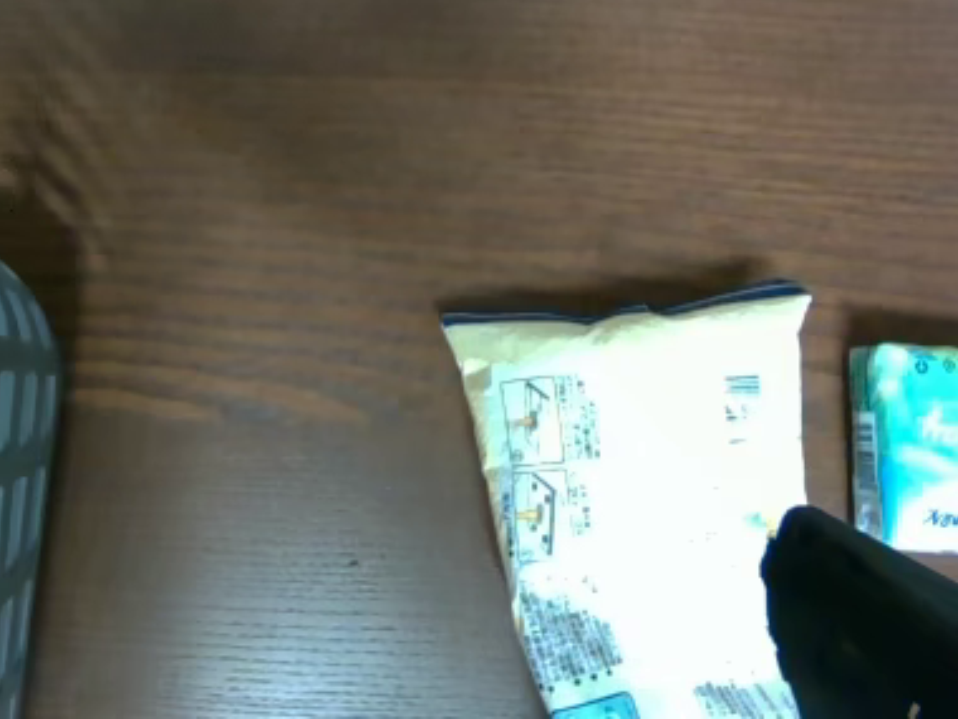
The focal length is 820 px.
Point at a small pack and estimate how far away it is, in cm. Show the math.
Position in the image: (939, 475)
Endpoints: (935, 350), (941, 552)
Size in the image = sqrt((941 - 935)**2 + (552 - 350)**2) = 202 px
True size ~ 7.2 cm
Distance from the camera = focal length * true size / size in the image = 820 * 7.2 / 202 = 29.2 cm
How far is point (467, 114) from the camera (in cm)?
34.1
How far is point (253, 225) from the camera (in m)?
0.33
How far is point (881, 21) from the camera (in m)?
0.35
